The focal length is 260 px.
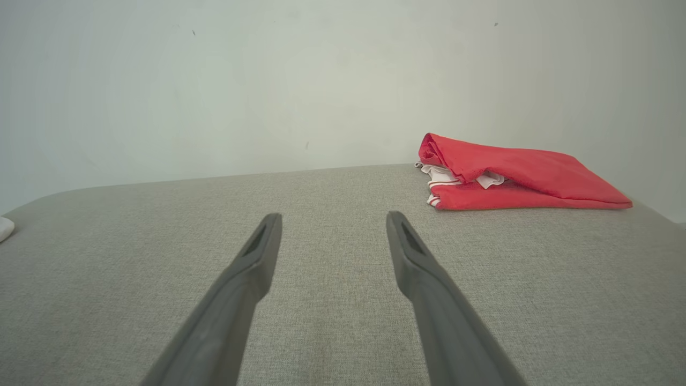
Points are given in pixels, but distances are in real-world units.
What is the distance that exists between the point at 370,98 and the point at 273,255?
0.521m

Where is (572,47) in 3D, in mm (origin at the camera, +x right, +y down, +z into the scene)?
(434, -315, 472)

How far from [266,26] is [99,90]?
414 mm

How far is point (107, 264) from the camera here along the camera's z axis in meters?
0.265

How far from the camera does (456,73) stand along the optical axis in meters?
0.510

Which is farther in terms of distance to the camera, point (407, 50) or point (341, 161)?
point (341, 161)

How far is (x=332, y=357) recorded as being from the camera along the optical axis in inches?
6.82

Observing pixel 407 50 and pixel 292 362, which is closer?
pixel 292 362

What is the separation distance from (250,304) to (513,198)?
31.1 centimetres

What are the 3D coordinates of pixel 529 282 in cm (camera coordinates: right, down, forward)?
(15.0, 5.7, 20.7)

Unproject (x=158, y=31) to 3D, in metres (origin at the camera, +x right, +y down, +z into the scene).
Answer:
(-0.371, -0.361, 0.497)

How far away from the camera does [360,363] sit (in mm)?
168

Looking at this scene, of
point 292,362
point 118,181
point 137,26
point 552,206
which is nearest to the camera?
point 292,362

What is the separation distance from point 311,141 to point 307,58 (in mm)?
165

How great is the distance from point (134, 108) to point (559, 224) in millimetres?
804

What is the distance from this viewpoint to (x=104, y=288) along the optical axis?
23.8cm

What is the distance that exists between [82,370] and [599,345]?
361 mm

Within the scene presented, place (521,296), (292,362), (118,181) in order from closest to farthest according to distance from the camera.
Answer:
(292,362)
(521,296)
(118,181)

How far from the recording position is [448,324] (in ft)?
0.212

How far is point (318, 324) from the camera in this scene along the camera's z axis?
0.632 feet

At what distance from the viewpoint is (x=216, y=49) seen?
0.509 m

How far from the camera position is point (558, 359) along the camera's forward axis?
157 millimetres

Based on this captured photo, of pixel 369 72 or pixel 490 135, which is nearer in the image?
pixel 369 72
